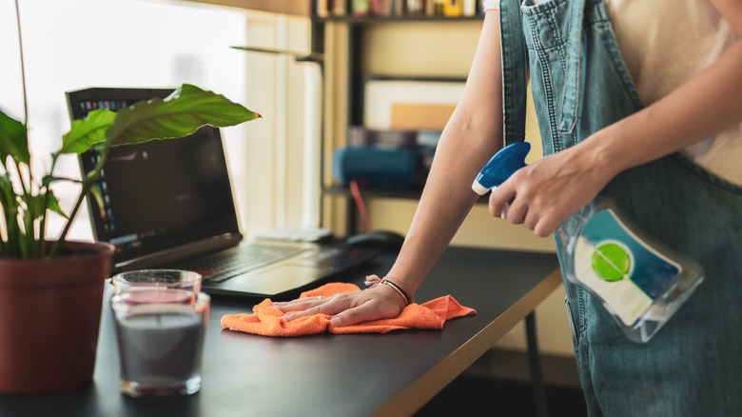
Operator: is the blue spray nozzle thinner than 0.013 m across
Return a boolean.
Robot: False
Operator: Which has the larger depth value, the laptop keyboard or the cleaning product package?
Robot: The laptop keyboard
Operator: Please tell me how long the blue object on shelf is.
Robot: Roughly 0.2 m
